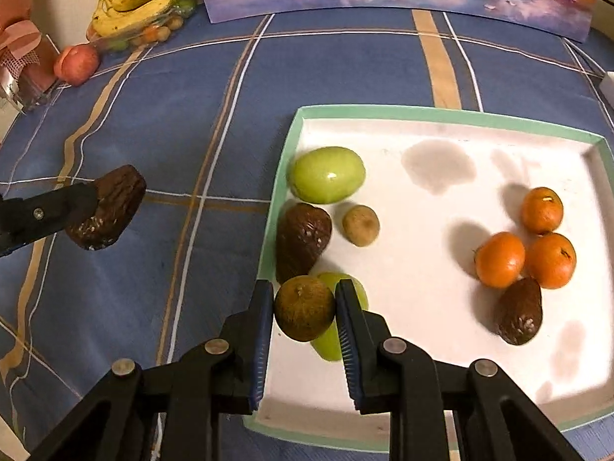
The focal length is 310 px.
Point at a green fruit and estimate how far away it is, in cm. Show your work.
Position in the image: (328, 174)
Opposite edges: (291, 185), (363, 165)
Size in the image = √((363 - 291)² + (185 - 165)²) = 75 px
True size ≈ 5.0 cm
Depth = focal length × true size / size in the image = 310 × 5.0 / 75 = 20.7 cm
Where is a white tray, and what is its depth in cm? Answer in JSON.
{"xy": [447, 176], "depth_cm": 21.4}
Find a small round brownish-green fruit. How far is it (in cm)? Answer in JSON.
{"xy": [303, 303], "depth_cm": 11.3}
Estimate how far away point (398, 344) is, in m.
0.08
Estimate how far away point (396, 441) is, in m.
0.05
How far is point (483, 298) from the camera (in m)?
0.17
